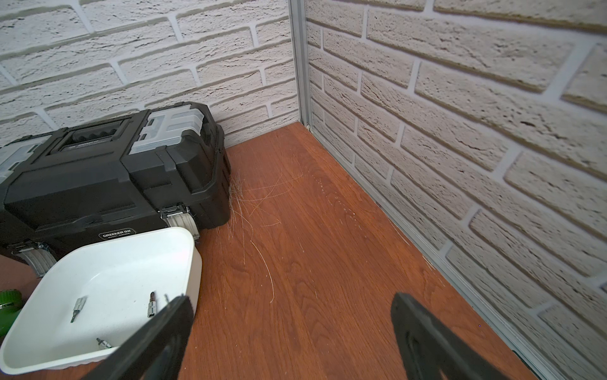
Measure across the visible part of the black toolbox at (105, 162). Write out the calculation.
Real span ~ 21.9 cm
Edges: (97, 121), (122, 236)
Span in the image = sqrt((122 - 97)**2 + (236 - 121)**2) = 118 px
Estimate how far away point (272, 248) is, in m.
0.393
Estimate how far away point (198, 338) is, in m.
0.312
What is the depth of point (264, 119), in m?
0.651
